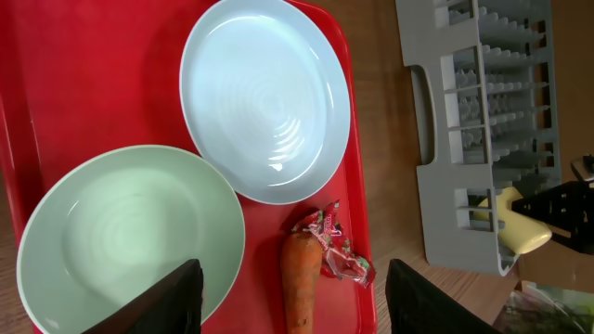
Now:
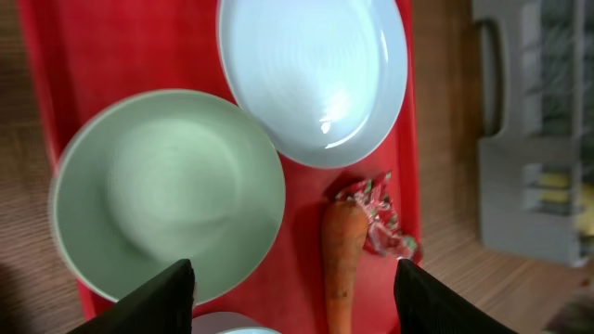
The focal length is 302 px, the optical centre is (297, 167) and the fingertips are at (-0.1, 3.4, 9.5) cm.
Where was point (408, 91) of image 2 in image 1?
[353, 129]
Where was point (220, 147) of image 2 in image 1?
[182, 192]
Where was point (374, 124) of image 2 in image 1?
[324, 161]
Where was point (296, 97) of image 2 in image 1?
[253, 142]
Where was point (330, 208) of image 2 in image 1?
[288, 240]
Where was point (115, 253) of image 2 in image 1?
[77, 302]
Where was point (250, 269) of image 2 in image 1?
[215, 307]
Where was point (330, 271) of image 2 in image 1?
[290, 301]
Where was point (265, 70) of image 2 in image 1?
[224, 118]
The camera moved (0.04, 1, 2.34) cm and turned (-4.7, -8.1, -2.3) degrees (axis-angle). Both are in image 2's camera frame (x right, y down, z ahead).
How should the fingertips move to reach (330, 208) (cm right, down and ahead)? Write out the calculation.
In image 1: (288, 240)
Lens distortion: small
With the camera's turn undone = (288, 240) rotated by (4.7, 8.1, 2.3) degrees = (328, 215)
Shift in y = 215 - 208 = 7 px, too small to triangulate
Estimated depth ≈ 25.8 cm
Right of the camera = (x - centre x) × depth / focal length = (330 - 297) × 25.8 / 302 = 2.8 cm
Down from the camera = (y - centre y) × depth / focal length = (208 - 167) × 25.8 / 302 = 3.5 cm
Offset = (right, down, depth) - fingertips = (2.8, 3.5, 25.8) - (-0.1, 3.4, 9.5) = (2.9, 0.1, 16.3) cm
Would closing now pinch that exact spot? no
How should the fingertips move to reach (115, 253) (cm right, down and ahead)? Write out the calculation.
In image 1: (77, 302)
Lens distortion: small
With the camera's turn undone = (77, 302) rotated by (4.7, 8.1, 2.3) degrees = (138, 256)
Shift in x = 138 - 115 = 23 px
Pixels from centre = 138 - 297 = -159 px
Depth = (focal length × move right - pixels from centre × move ahead) / shift = (302 × 0.04 - (-159) × 2.34) / 23 = (12.08 - (-372.06)) / 23 = 384.14 / 23 = 16.7 cm
Right of the camera = (x - centre x) × depth / focal length = (115 - 297) × 16.7 / 302 = -10.1 cm
Down from the camera = (y - centre y) × depth / focal length = (253 - 167) × 16.7 / 302 = 4.8 cm
Offset = (right, down, depth) - fingertips = (-10.1, 4.8, 16.7) - (-0.1, 3.4, 9.5) = (-10.0, 1.4, 7.2) cm
Would closing now pinch that exact spot? no
